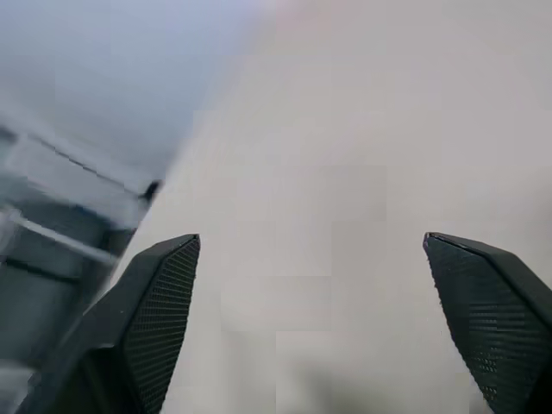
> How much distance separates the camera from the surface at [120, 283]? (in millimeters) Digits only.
67
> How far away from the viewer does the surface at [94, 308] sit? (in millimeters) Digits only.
62
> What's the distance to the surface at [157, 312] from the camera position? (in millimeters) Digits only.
68
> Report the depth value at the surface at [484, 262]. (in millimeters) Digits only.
72
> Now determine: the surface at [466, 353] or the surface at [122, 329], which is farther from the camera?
surface at [466, 353]
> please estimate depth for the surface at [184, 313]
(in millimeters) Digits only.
87
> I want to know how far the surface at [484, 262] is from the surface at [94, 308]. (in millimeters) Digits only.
80
